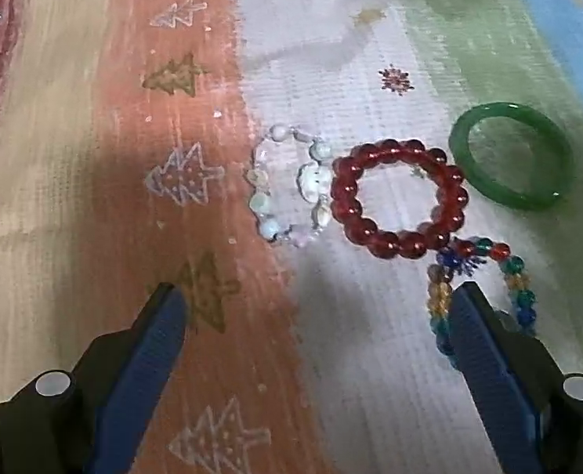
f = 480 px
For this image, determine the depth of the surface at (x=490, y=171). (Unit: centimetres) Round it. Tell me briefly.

From the lens, the surface at (x=490, y=171) is about 25 centimetres away.

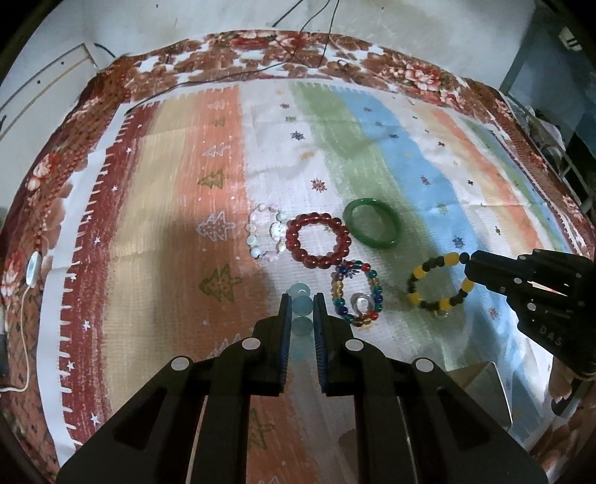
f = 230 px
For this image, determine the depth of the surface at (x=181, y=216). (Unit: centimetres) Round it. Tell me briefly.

From the lens, the surface at (x=181, y=216) is about 24 centimetres away.

